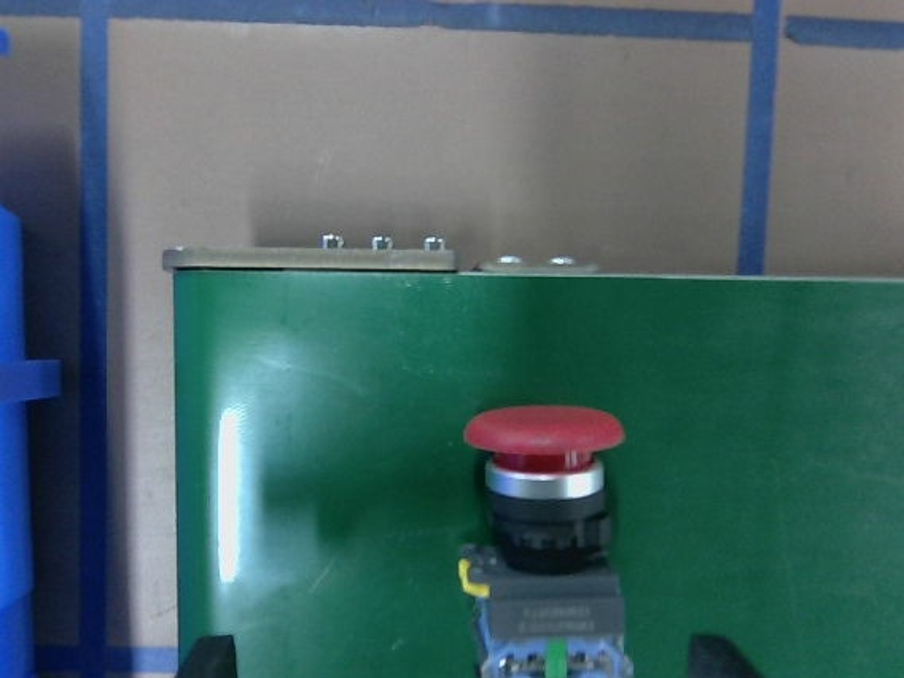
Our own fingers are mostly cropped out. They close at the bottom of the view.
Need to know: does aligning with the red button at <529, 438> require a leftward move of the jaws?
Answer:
no
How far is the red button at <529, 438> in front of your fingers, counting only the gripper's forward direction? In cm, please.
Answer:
Approx. 4 centimetres.
